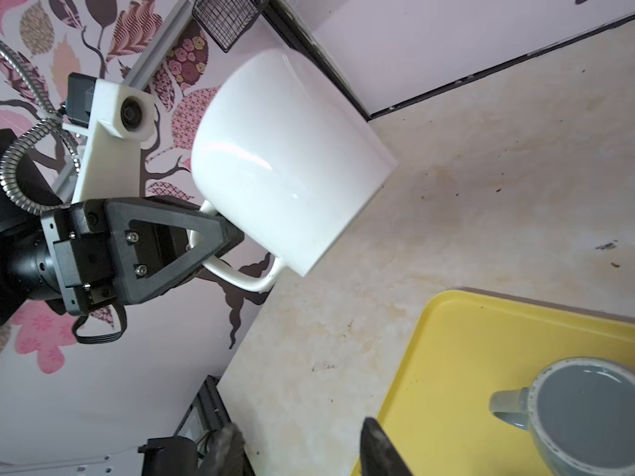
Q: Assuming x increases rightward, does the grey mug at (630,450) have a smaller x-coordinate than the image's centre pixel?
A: no
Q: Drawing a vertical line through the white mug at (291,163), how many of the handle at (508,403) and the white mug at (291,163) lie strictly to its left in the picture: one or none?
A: none
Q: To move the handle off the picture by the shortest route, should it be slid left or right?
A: right
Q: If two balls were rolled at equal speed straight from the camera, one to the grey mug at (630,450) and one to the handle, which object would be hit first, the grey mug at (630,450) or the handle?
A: the grey mug
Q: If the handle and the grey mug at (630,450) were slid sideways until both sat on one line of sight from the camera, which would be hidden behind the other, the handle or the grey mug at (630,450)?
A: the handle
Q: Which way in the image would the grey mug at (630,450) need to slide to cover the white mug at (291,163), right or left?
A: left
